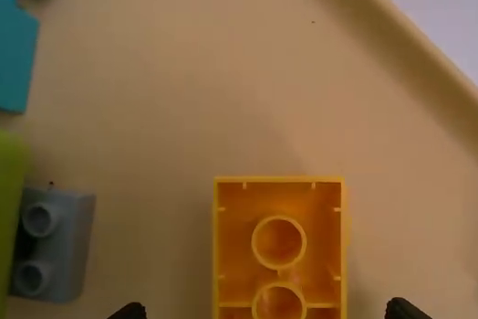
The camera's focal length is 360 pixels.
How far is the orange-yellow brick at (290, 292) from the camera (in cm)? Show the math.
Actual size ~ 3.2 cm
Opposite edges: (213, 292), (346, 292)
Size in pixels = 346 - 213 = 133 px
Distance = focal length * actual size / size in pixels = 360 * 3.2 / 133 = 8.7 cm
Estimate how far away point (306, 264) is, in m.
0.091
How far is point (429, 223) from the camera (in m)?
0.107
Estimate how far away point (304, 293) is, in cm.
8.8
